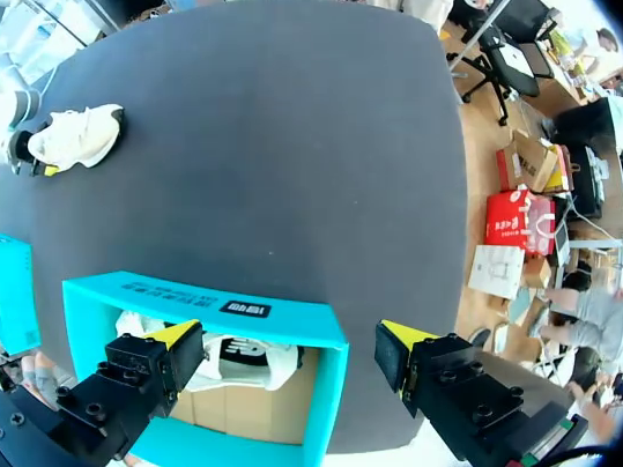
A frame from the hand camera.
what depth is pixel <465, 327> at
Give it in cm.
113.5

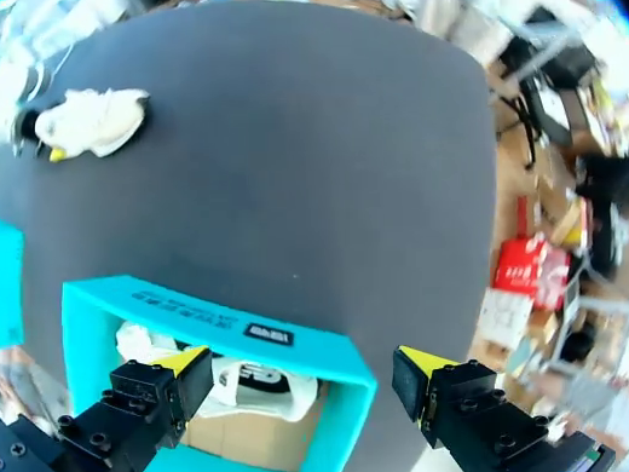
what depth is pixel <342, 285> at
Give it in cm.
35.3

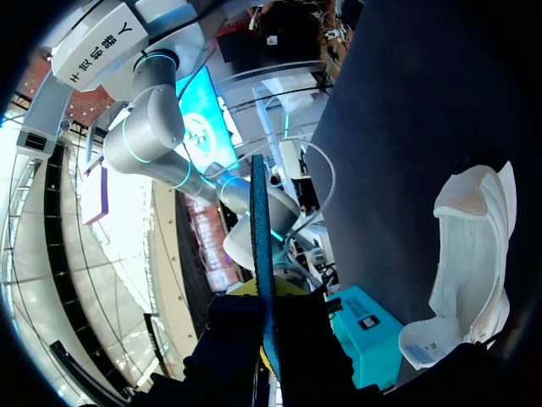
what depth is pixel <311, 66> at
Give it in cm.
138.7

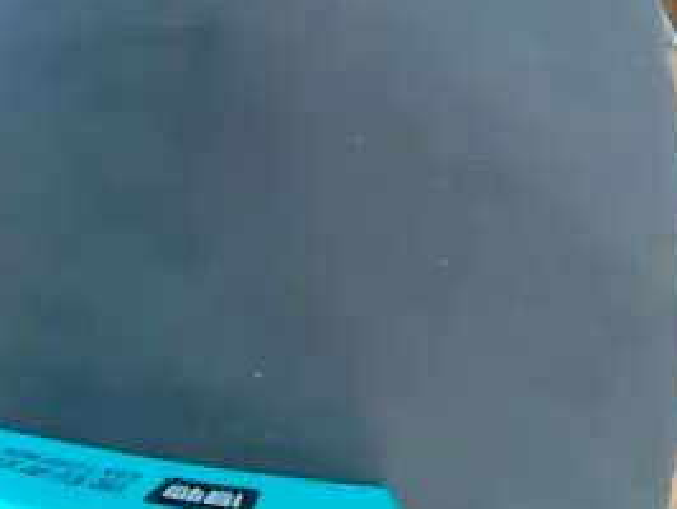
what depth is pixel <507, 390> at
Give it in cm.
34.5

